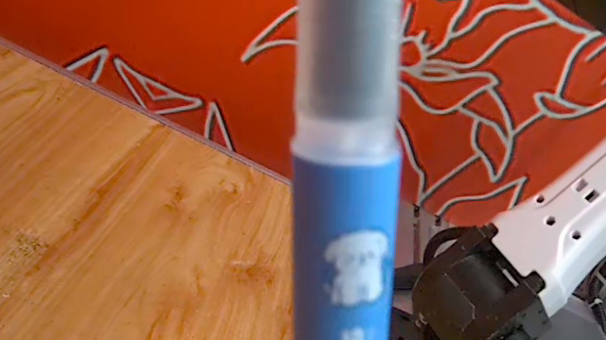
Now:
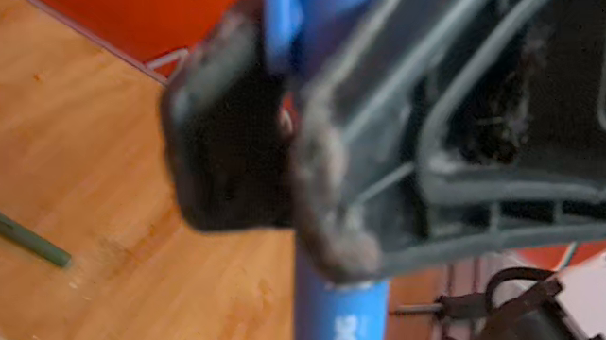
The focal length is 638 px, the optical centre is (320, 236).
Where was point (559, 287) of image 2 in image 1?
[493, 230]
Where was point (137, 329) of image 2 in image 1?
[62, 322]
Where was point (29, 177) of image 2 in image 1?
out of view
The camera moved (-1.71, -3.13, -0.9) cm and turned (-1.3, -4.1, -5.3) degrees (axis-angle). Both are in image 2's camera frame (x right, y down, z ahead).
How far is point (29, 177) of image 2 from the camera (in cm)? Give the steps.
Same point in image 1: out of view, so can't triangulate
Estimated depth ~ 50.2 cm
